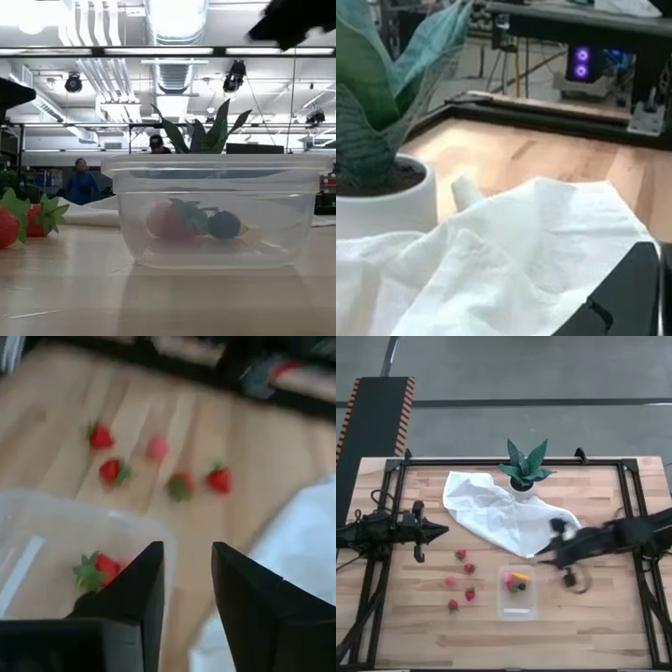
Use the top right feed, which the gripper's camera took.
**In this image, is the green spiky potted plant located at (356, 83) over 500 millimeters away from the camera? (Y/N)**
N

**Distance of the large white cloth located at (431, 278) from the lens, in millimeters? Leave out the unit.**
354

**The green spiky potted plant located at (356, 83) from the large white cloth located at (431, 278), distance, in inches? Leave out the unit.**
5.5

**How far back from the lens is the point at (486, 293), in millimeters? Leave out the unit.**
356

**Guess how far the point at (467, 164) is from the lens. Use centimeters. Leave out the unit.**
63.0

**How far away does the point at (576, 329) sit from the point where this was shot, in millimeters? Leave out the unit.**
65

